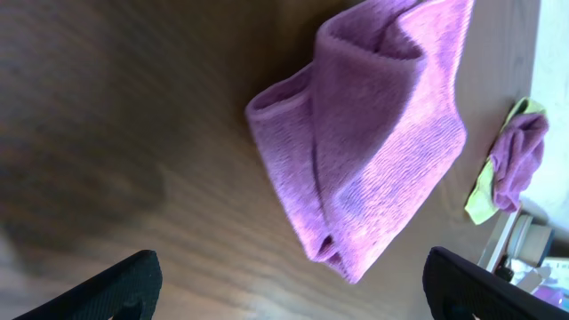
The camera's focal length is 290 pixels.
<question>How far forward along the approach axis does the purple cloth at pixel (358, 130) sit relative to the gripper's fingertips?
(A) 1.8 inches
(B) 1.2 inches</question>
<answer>A</answer>
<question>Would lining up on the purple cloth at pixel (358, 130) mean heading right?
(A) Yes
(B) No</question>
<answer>A</answer>
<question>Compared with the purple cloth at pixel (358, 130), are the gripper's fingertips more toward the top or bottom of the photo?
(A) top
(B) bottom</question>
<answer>B</answer>
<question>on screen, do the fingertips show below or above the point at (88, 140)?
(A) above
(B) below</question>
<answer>B</answer>
